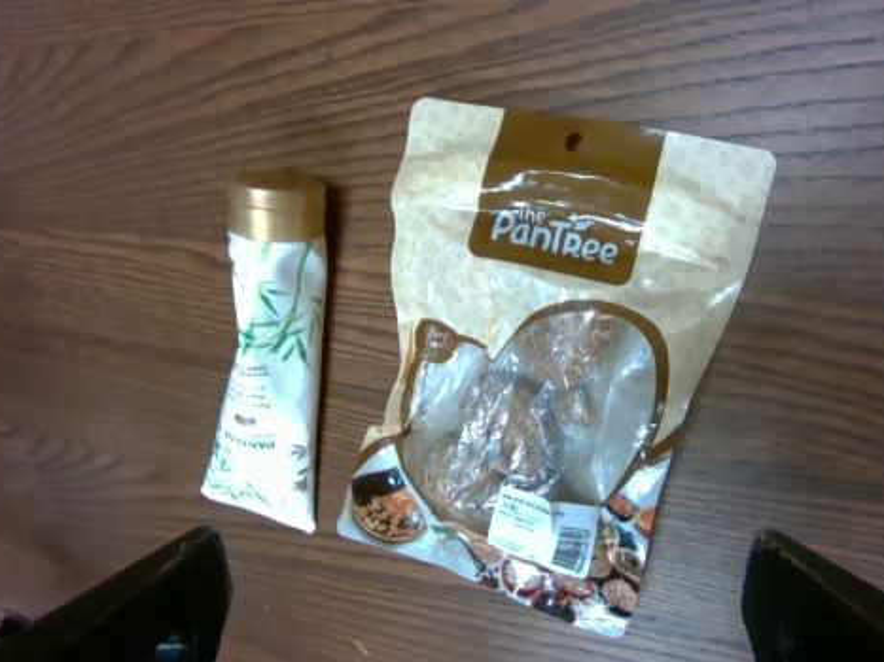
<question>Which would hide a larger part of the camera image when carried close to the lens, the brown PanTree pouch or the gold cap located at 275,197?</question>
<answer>the brown PanTree pouch</answer>
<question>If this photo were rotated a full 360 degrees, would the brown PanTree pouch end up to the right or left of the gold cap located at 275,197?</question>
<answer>right</answer>
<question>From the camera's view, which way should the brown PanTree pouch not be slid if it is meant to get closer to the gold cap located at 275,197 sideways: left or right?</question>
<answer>right</answer>
